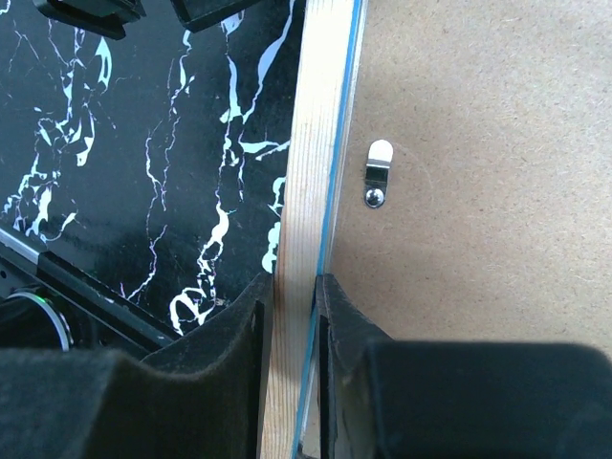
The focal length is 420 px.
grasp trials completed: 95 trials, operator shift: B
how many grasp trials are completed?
95 grasp trials are completed.

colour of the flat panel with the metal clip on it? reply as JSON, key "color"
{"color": "brown"}

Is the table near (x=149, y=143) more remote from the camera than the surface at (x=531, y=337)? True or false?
True

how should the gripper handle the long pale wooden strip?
Grip it firmly but gently across its narrow width so the wood doesn't get dented.

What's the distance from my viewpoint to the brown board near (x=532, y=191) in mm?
161 mm

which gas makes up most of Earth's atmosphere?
Nitrogen

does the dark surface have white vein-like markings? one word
Yes

